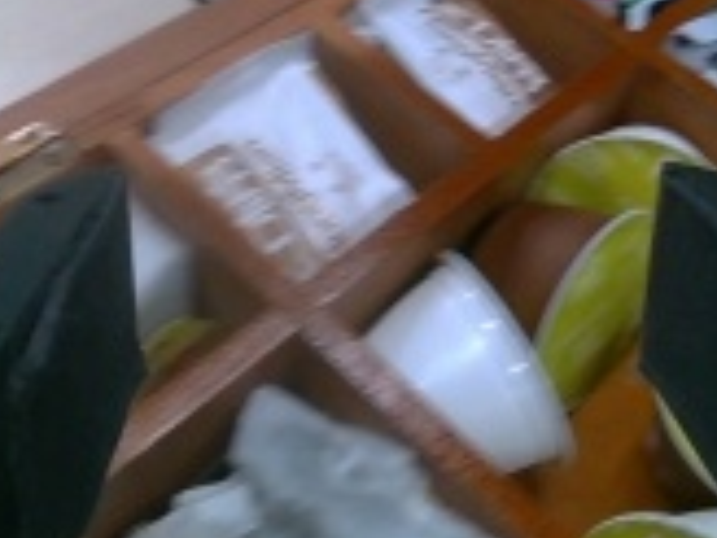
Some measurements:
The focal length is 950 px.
Question: How far away from the viewer does the crumpled sachet at (316, 535) sit? No need to be exact. Tell me briefly.
Answer: Depth: 7 inches.

Question: Is the surface at (382, 461) or is the surface at (421, 80) the farther one from the camera? Answer in a sentence.
Answer: It would be the surface at (421, 80).

Question: Determine the distance from the crumpled sachet at (316, 535) to the surface at (421, 80). No need to be exact. Tell me briefly.
Answer: Close to 5 inches.

Question: How far into the scene is the surface at (334, 264), counting from the camera? No need to be exact. Answer in a sentence.
Answer: It's roughly 8 inches from the lens.

Question: Estimate, in the real 3D scene, the distance from the surface at (601, 321) to the surface at (382, 461). No need to be exact. Answer in a sentence.
Answer: It comes to 3 inches.

